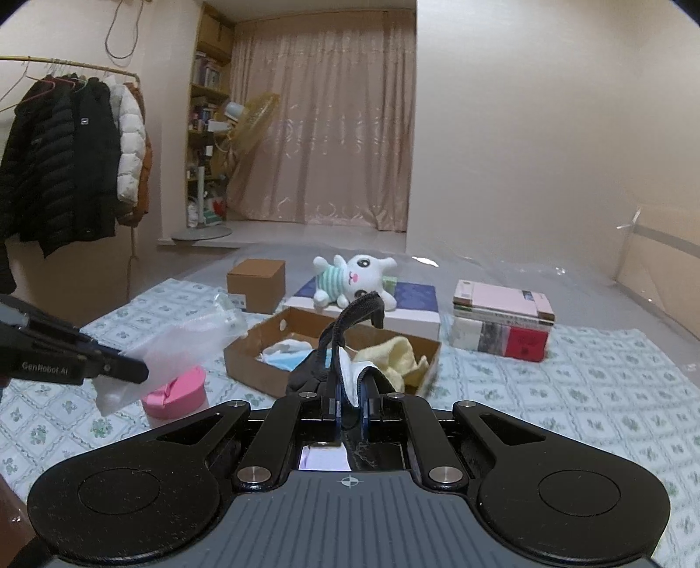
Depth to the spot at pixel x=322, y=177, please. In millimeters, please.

roughly 2147 millimeters

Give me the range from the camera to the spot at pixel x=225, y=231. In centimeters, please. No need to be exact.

roughly 184 centimeters

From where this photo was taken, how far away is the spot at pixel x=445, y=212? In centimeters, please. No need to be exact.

roughly 152 centimeters

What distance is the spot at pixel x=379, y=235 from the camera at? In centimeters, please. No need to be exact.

roughly 193 centimeters

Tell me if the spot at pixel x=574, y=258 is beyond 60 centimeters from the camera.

yep

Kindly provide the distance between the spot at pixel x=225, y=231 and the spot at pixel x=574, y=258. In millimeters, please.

roughly 1947 millimeters

